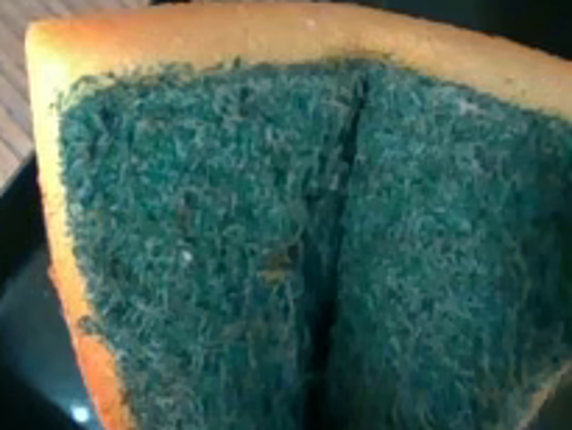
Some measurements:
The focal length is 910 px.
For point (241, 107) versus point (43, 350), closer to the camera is point (241, 107).
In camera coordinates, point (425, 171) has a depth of 7.5 cm.
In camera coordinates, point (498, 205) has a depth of 7.4 cm.
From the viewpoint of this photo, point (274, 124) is 7.4 cm away.
